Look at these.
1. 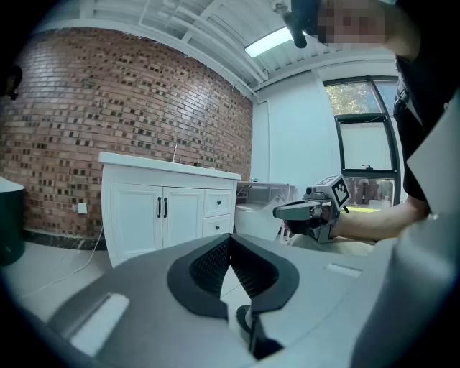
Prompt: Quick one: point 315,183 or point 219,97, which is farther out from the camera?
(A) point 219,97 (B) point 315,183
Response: A

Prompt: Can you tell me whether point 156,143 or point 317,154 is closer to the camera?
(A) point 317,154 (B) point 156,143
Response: B

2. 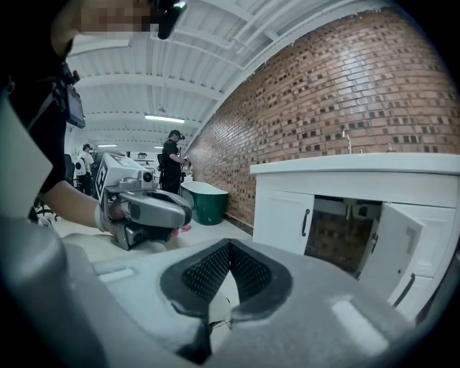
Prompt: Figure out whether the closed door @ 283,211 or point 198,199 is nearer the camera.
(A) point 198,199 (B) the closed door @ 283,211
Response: B

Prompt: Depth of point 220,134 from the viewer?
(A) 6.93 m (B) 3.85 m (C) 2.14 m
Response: C

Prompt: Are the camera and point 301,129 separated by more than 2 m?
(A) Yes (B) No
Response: B

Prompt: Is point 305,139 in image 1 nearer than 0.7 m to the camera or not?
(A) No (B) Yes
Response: A

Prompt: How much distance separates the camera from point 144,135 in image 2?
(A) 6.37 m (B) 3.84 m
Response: B

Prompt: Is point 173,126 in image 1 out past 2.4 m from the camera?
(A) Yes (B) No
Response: B

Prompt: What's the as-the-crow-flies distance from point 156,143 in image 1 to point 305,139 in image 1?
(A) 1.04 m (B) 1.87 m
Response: B

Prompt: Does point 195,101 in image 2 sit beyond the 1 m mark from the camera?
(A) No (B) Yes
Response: B

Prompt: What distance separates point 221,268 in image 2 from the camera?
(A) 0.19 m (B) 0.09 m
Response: B

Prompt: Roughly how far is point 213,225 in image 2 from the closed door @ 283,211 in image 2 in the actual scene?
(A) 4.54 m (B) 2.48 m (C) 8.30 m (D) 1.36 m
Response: D

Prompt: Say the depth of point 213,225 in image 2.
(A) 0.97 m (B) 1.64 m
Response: B

